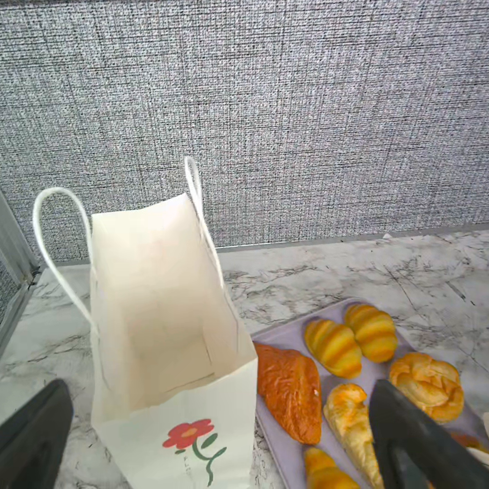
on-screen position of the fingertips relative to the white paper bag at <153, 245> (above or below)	below
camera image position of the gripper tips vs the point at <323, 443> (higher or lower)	higher
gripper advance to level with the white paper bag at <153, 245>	26.5 centimeters
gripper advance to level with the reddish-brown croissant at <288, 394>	20.2 centimeters
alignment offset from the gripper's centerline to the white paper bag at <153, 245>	7.3 centimeters to the left, 10.5 centimeters down
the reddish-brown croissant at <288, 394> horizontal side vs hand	right
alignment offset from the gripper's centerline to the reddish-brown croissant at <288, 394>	9.9 centimeters to the right, 28.2 centimeters down
